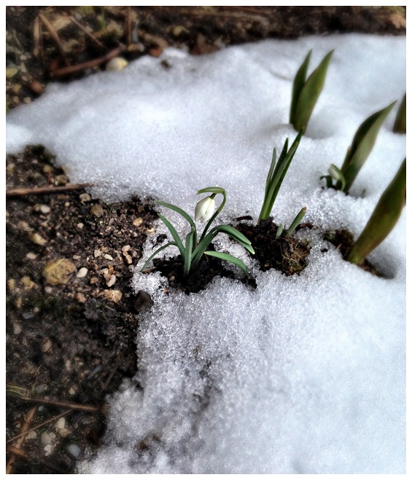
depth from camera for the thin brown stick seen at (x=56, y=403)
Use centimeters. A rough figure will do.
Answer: 51
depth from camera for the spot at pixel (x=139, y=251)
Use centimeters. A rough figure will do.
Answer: 56
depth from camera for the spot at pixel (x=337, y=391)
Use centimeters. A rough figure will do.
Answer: 51
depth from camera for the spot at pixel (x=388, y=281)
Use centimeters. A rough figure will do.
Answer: 55
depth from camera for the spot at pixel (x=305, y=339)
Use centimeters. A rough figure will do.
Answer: 52
